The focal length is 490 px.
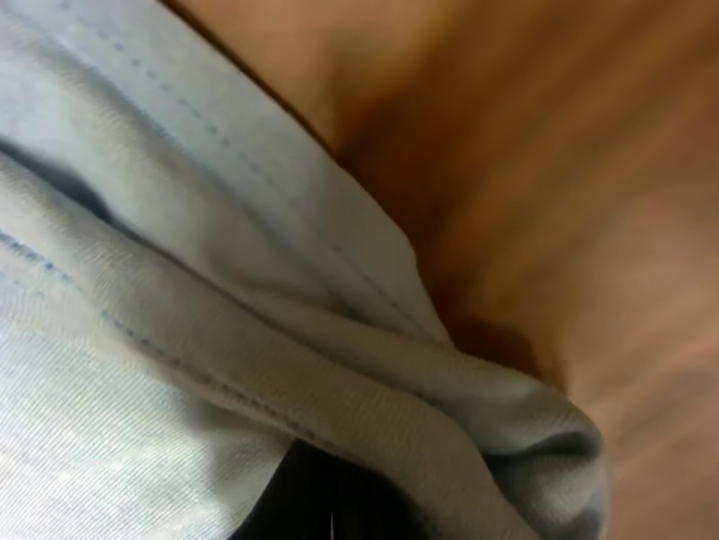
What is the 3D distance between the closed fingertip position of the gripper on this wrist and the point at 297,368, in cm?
2.2

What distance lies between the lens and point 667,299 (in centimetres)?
7.9

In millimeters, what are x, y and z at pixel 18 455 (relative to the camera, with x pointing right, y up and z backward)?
(-74, -40, -100)

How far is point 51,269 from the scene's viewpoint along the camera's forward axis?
0.08 m

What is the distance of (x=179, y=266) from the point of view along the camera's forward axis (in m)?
0.08

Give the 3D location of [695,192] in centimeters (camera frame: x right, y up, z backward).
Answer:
(4.8, 1.1, -7.2)

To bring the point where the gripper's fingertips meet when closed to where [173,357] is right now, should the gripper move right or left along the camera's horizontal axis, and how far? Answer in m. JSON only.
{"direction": "left", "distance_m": 0.028}

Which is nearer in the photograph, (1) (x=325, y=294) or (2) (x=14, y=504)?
(1) (x=325, y=294)

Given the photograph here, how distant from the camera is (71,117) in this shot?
7.7cm

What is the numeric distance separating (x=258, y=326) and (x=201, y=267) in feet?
0.05

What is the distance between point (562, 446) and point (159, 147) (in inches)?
3.39

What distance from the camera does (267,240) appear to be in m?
0.08

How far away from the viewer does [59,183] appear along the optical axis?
0.270 ft

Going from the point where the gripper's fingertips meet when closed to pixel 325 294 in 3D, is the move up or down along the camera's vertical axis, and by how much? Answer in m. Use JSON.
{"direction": "up", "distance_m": 0.030}

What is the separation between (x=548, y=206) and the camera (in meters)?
0.07

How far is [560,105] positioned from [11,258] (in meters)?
0.10

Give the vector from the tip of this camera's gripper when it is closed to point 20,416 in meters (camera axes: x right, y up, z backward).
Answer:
(-0.065, 0.004, -0.002)

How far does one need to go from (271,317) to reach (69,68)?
0.05 metres

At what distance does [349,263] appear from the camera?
0.267ft

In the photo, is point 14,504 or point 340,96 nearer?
point 340,96

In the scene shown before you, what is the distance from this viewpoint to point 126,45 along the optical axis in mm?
74

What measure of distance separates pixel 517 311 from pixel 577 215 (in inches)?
0.71

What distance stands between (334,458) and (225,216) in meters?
0.04

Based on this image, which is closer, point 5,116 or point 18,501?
point 5,116

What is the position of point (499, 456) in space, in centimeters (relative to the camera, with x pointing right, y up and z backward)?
(2.5, -3.4, -9.0)
